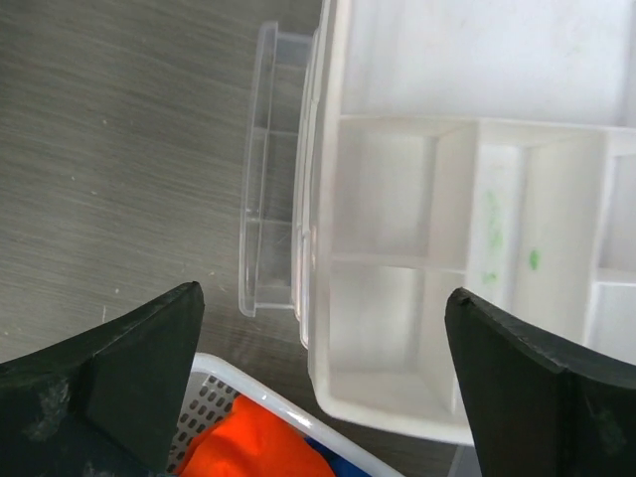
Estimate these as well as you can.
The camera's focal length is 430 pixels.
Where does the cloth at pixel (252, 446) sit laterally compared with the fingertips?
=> Left: 5.7 cm.
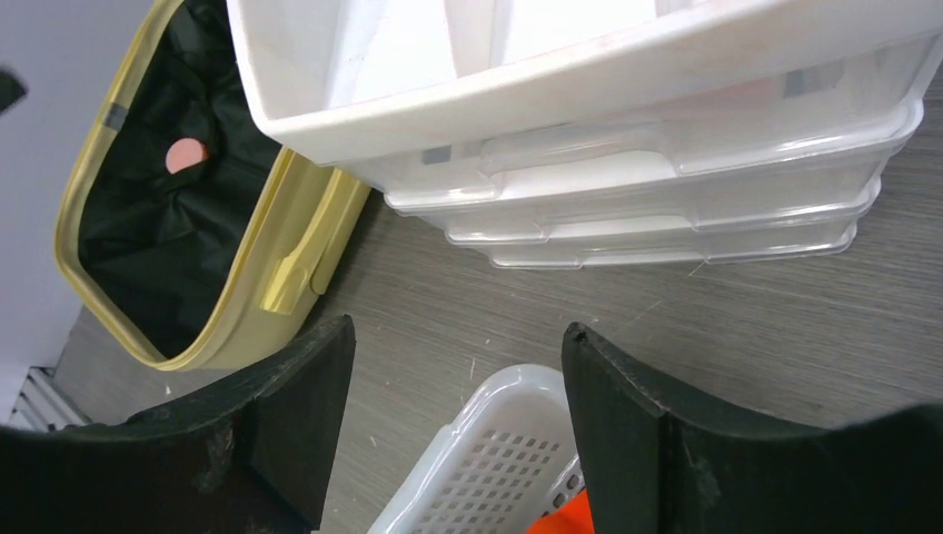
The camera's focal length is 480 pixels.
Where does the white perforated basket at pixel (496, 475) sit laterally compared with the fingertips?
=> Right: 2.1 cm.
